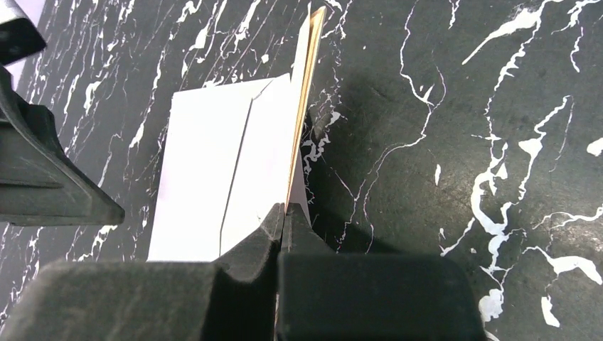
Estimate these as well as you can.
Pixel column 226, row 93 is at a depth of 23.6 centimetres.
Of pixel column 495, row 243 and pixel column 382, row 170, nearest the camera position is pixel column 495, row 243.
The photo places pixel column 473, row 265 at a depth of 13.7 centimetres.
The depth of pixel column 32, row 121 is 24.3 centimetres.
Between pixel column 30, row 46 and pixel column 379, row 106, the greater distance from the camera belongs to pixel column 30, row 46.
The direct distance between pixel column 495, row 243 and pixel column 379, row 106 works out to 8.8 centimetres.
